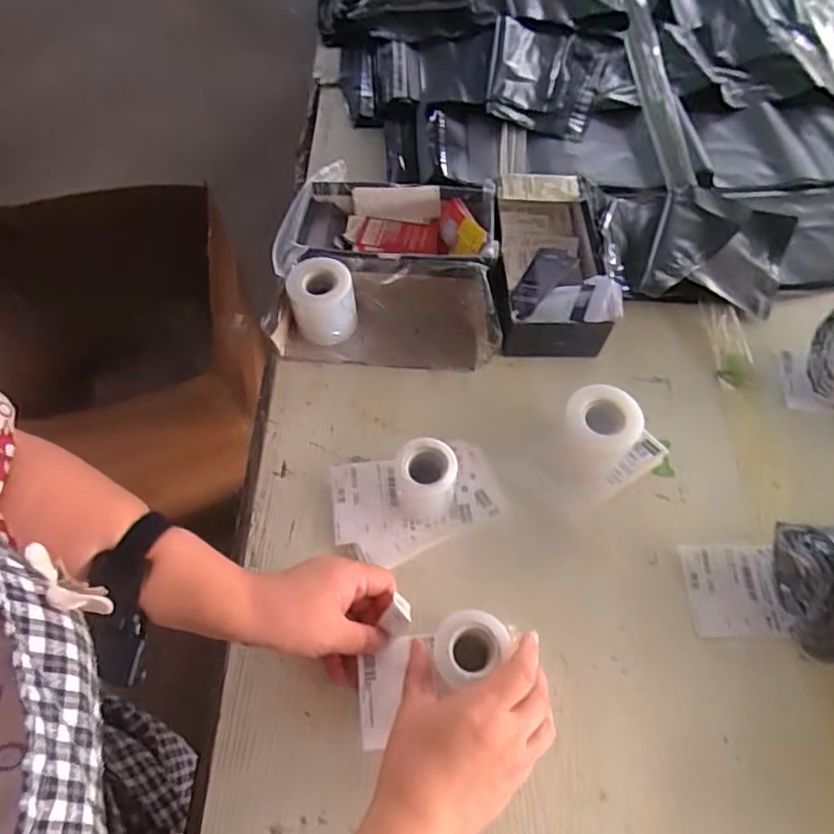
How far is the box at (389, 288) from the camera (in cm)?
63.3
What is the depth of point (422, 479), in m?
0.471
